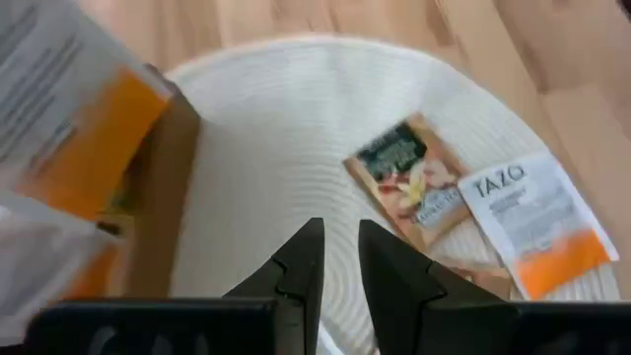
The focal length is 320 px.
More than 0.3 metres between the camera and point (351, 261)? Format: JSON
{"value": false}
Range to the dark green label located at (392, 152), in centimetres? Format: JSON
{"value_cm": 21.7}
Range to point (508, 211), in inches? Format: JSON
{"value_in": 8.0}
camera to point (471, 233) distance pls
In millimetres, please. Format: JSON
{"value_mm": 201}
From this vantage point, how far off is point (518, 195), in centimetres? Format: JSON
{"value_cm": 20.7}
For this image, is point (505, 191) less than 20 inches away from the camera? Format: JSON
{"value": true}
